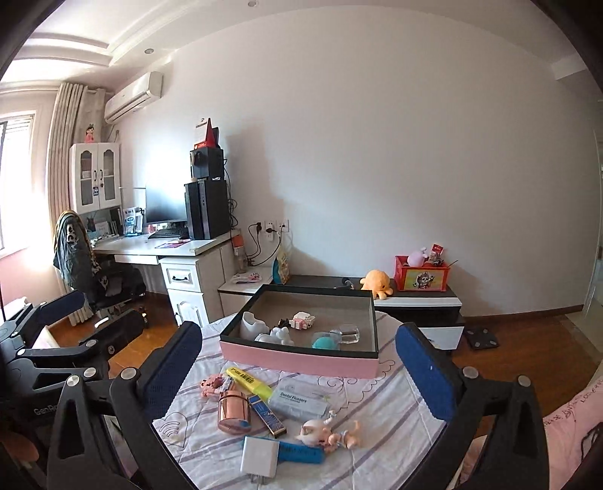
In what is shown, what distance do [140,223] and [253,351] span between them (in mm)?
2103

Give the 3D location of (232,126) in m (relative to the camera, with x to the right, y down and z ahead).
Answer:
(-0.478, -0.969, 1.473)

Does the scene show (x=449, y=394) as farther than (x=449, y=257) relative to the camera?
No

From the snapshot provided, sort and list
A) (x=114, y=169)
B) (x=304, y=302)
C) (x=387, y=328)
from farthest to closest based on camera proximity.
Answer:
1. (x=114, y=169)
2. (x=304, y=302)
3. (x=387, y=328)

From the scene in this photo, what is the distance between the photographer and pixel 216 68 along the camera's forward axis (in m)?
1.347

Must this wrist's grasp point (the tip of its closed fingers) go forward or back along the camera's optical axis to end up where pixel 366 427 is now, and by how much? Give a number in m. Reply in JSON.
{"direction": "forward", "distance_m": 0.118}

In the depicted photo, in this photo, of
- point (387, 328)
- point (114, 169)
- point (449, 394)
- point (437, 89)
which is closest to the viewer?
point (449, 394)

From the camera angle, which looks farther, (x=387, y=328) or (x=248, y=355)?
(x=387, y=328)

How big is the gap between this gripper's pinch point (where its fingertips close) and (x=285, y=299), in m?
0.474

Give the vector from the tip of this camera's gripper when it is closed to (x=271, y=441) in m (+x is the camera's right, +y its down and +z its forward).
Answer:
(-0.031, 0.176, 0.077)

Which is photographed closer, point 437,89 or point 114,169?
point 437,89

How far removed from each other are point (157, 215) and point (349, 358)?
1831 millimetres

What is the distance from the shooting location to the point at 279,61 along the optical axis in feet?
4.118

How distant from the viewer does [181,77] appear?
1.417 m

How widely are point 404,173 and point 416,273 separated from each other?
0.644 metres

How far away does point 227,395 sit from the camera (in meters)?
0.274

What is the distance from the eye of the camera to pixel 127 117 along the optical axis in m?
1.632

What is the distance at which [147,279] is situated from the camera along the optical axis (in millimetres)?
2142

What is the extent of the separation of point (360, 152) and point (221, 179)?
3.046 feet

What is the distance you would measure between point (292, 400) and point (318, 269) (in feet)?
4.448

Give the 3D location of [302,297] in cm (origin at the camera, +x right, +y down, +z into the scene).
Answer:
(1.3, 10.0, 58.6)

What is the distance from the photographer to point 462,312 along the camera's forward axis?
57.42 inches

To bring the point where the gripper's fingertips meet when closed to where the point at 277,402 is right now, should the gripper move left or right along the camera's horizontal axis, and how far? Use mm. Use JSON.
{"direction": "left", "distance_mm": 28}

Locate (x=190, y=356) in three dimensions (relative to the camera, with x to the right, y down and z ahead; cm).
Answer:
(-4.9, 4.5, 9.1)

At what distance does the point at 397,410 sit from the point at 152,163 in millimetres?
2333

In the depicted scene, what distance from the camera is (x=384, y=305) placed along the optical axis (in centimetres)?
117.7

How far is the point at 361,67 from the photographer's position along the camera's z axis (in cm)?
116.3
